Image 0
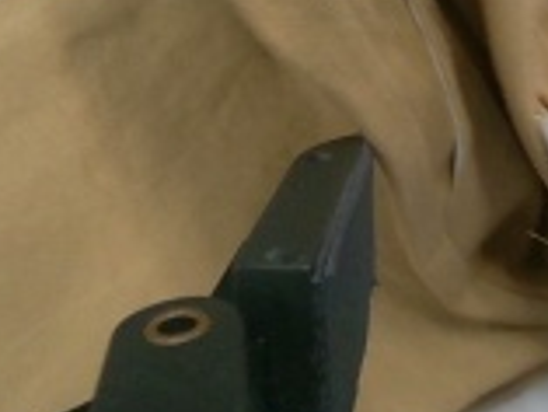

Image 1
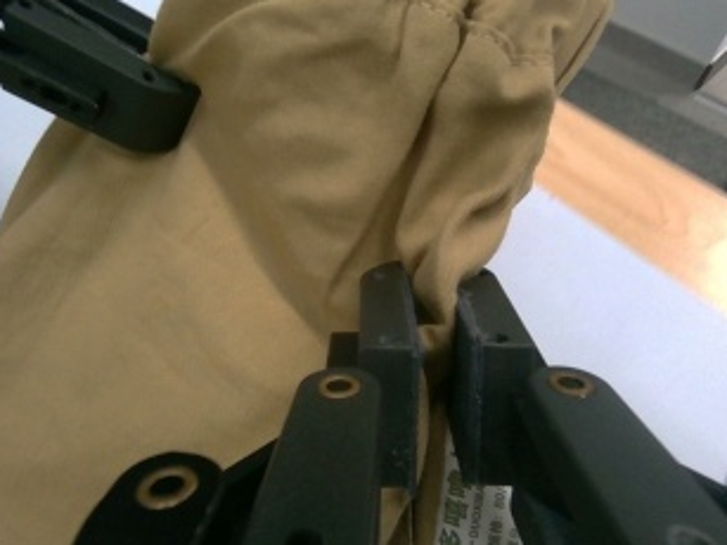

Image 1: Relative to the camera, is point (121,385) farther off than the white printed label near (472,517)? Yes
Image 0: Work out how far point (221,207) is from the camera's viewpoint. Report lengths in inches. It's roughly 7.2 in from the lens.
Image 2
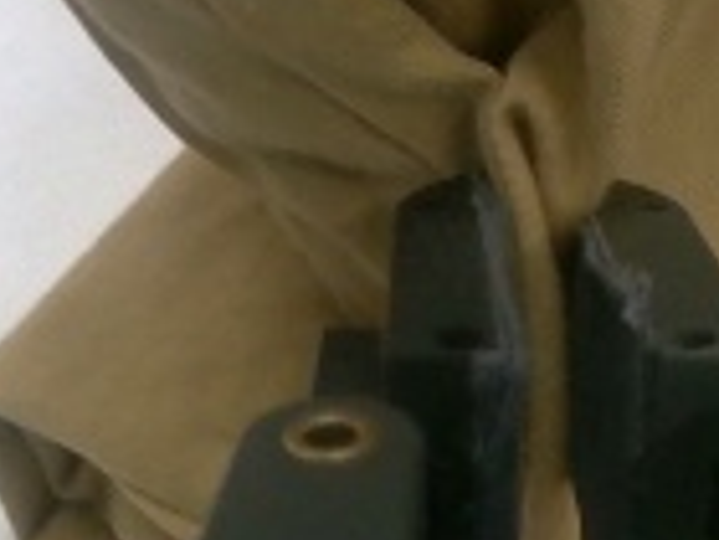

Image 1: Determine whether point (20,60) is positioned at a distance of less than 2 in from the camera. No
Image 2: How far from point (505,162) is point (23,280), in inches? My estimate is 4.5 in.
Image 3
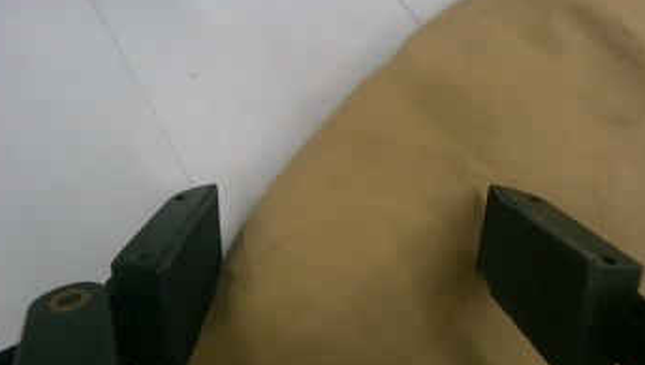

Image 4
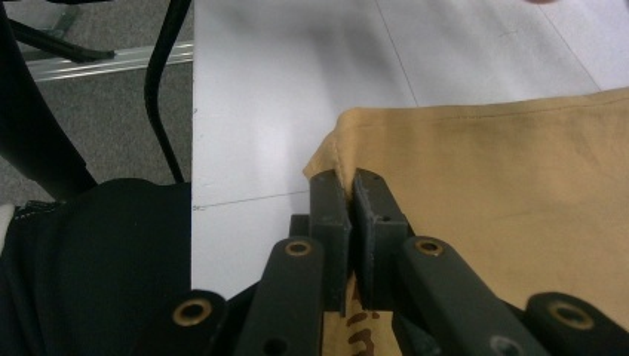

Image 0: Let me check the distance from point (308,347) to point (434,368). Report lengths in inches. approx 3.0 in
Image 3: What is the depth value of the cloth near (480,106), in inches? The cloth near (480,106) sits about 4.5 in away.
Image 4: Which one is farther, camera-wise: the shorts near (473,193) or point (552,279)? It's the shorts near (473,193).
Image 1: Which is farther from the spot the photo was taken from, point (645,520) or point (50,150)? Point (50,150), I'd say.
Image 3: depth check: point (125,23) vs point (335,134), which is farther Farther: point (125,23)
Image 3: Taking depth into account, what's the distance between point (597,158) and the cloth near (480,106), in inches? It comes to 1.7 in.
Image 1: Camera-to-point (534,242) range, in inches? 9.9 in or so.
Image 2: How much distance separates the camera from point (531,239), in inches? Roughly 3.8 in from the viewpoint.
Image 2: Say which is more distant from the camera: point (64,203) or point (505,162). I think point (64,203).
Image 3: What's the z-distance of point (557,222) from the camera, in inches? Point (557,222) sits about 3.0 in away.
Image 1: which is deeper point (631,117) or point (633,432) I'd go with point (631,117).
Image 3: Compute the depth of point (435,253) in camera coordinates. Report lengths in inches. Estimated at 3.7 in.
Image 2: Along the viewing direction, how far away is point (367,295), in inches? 4.7 in, roughly.
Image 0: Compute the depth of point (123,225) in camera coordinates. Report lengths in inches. Roughly 7.4 in from the viewpoint.
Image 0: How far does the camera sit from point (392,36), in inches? Around 4.5 in.
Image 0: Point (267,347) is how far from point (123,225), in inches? I get 4.6 in.
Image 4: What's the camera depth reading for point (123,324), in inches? Roughly 7.4 in.
